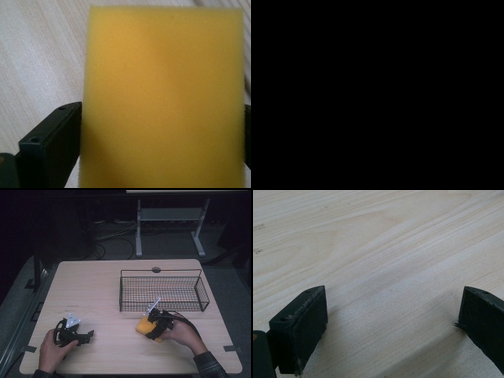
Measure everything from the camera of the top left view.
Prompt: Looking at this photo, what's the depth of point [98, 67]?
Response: 8.5 cm.

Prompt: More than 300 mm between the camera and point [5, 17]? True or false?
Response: False.

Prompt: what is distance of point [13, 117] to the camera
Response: 12.3 cm.

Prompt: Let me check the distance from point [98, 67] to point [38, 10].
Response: 7.3 cm.

